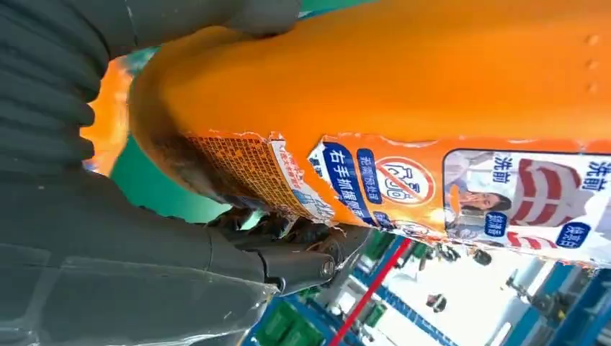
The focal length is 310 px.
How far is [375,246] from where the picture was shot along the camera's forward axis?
2451 mm

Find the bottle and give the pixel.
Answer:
(403, 93)
